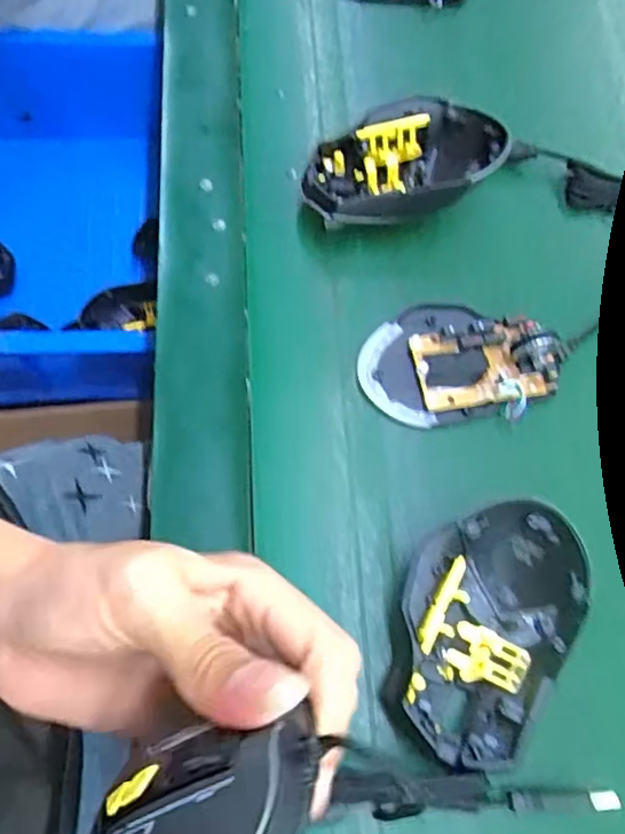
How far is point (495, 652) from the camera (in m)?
0.280
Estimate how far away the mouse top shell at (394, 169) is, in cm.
39.2
